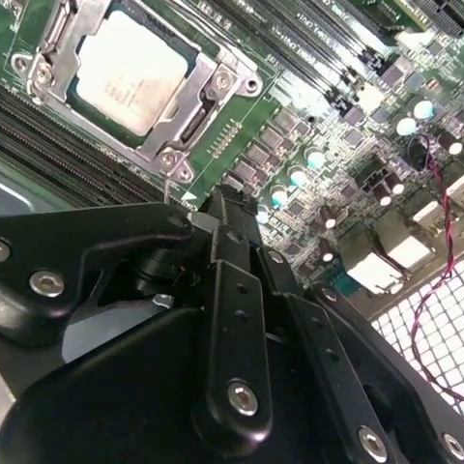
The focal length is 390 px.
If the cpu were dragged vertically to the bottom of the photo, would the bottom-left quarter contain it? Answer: Yes.
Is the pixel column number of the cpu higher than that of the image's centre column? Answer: No.
